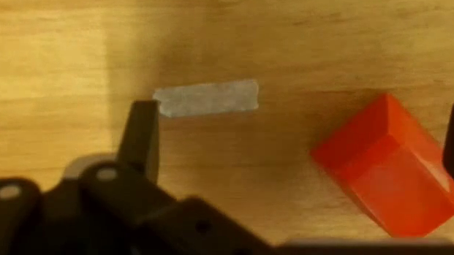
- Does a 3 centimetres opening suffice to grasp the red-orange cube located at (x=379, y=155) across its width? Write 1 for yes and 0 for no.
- 0
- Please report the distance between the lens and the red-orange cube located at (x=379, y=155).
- I'd say 18.0 centimetres.
